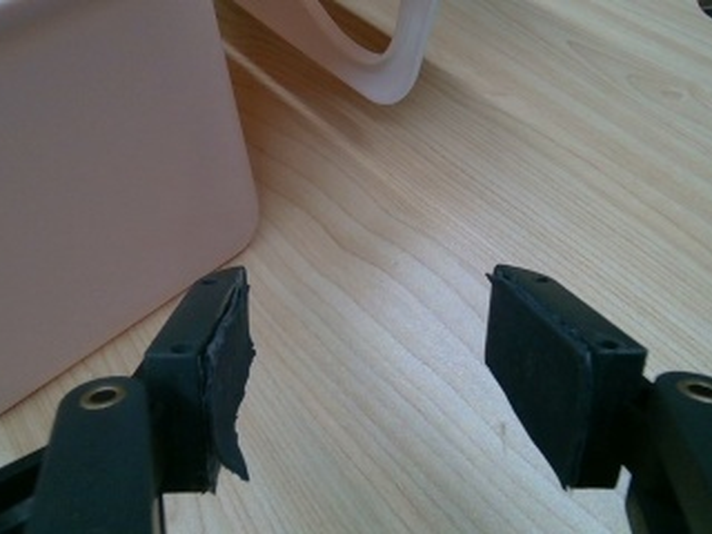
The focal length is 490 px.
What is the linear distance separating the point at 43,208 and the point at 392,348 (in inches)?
4.91

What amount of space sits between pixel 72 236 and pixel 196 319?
83 mm

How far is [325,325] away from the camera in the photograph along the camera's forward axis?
0.191 meters

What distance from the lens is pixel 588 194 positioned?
22.4 cm

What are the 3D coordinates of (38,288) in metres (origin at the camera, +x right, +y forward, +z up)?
(-0.097, 0.142, -0.006)

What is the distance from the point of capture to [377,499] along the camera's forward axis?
0.523ft

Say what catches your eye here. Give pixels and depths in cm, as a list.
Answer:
- box wall (47,201): 12.4 cm

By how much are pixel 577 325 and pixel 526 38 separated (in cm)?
25.8

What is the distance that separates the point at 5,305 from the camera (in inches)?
5.42

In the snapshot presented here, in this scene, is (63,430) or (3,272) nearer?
(63,430)

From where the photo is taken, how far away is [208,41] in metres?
0.130

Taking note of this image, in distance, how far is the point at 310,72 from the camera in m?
0.270

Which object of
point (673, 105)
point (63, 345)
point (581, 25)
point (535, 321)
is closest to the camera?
point (535, 321)

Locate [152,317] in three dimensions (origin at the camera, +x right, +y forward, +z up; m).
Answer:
(-0.083, 0.192, -0.020)

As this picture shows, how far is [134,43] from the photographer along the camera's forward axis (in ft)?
0.367

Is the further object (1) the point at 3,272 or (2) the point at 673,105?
(2) the point at 673,105

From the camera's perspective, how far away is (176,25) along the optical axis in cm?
11.7

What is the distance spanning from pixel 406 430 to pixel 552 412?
9.9 centimetres
